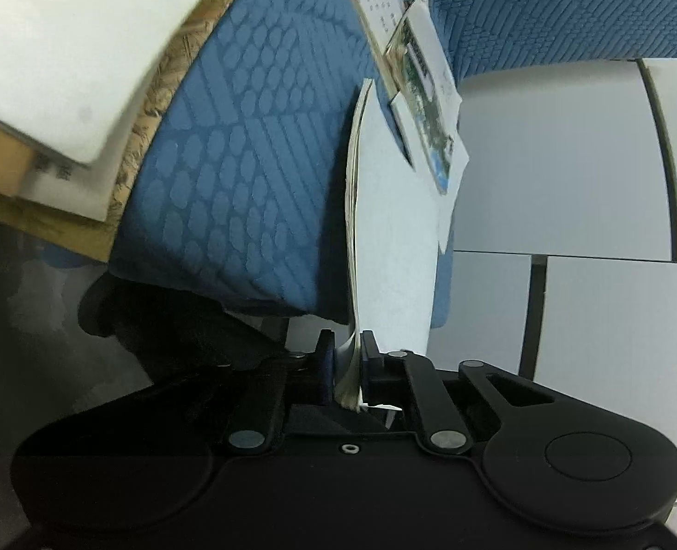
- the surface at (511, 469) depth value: 48 millimetres
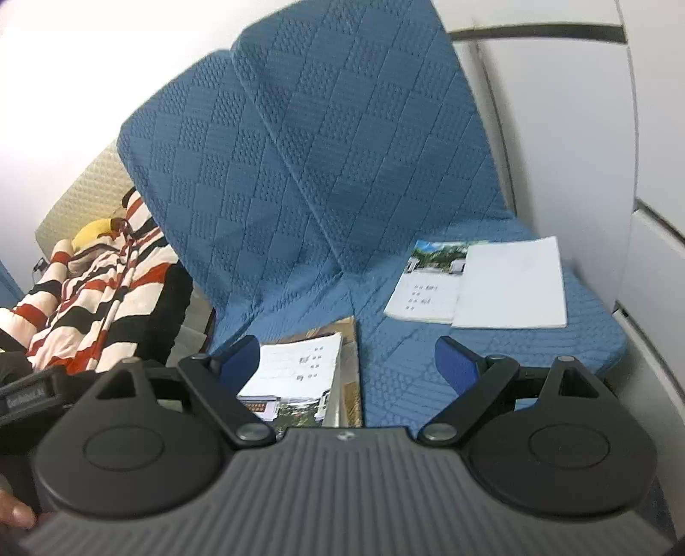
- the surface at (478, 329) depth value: 406 millimetres
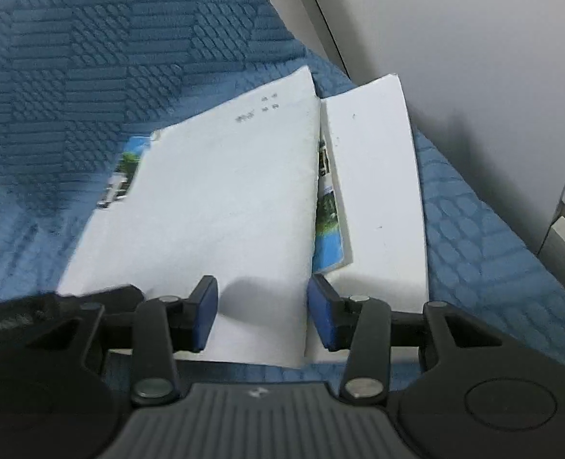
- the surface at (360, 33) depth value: 361 millimetres
